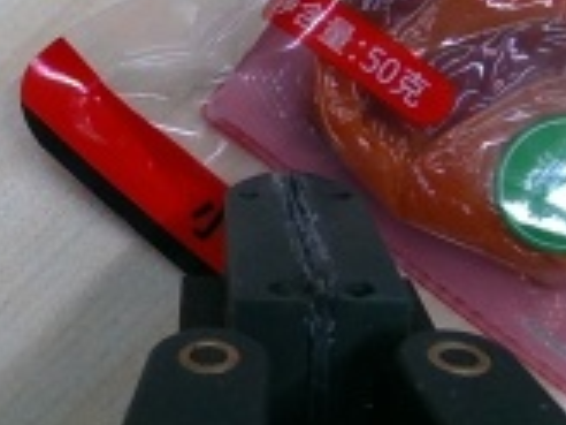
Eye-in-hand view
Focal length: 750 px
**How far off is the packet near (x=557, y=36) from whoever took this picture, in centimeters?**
9.5 centimeters

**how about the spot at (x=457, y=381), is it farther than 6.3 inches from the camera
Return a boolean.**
False

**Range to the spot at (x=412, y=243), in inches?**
3.9 inches

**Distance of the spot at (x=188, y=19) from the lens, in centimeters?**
12.7 centimeters

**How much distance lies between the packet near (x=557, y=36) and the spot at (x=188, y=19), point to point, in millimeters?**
60 millimeters

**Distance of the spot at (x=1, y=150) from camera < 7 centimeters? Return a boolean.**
False

